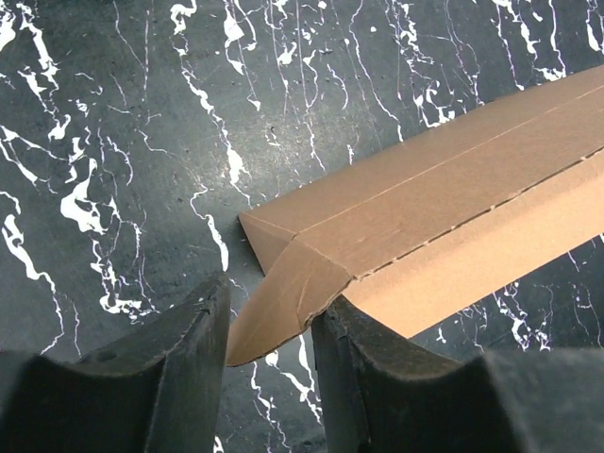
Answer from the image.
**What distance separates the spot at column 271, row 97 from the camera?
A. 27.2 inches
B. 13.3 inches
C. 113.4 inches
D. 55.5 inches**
B

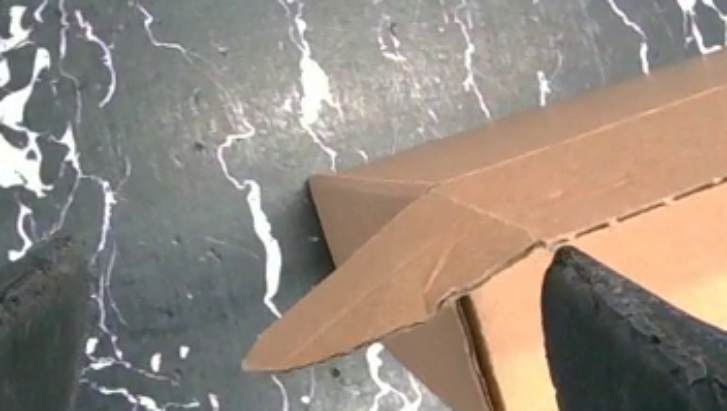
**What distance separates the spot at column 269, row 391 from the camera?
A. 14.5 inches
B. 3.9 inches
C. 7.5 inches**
A

